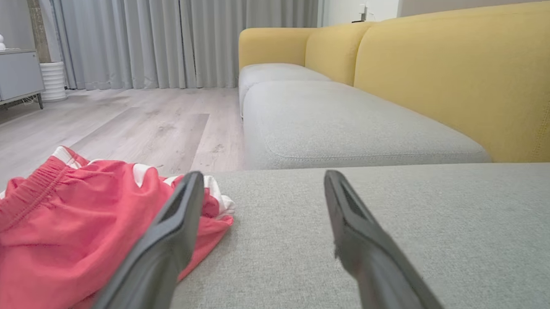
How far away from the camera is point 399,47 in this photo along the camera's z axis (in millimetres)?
1247

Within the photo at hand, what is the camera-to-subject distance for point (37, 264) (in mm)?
178

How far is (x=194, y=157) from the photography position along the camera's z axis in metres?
1.558

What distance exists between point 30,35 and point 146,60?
1.128 meters

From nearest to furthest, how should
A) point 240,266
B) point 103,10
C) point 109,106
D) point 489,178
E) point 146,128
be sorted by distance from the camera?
point 240,266 < point 489,178 < point 146,128 < point 109,106 < point 103,10

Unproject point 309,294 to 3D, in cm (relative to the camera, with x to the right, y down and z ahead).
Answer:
(2.8, 11.5, 24.5)

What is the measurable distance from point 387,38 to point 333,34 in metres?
0.777

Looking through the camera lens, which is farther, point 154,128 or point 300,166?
point 154,128

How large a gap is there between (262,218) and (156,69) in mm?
3671

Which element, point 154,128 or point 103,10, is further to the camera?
point 103,10

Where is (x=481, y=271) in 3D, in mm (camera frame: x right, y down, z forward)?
(184, 105, 269)

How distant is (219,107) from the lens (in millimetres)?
2658

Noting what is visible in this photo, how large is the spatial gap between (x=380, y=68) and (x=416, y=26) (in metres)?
0.257

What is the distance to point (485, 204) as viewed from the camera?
37.7 centimetres

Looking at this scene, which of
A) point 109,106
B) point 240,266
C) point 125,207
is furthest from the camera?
point 109,106

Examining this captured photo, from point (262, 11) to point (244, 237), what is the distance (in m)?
3.650

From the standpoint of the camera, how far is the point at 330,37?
2.114 meters

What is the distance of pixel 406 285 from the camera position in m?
0.067

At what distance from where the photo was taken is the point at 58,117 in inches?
89.59

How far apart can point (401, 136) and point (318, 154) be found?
0.227 m

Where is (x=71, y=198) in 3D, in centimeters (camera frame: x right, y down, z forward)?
(-14.9, 3.2, 21.2)

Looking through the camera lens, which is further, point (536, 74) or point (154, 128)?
point (154, 128)

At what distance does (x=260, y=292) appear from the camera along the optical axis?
0.806 ft
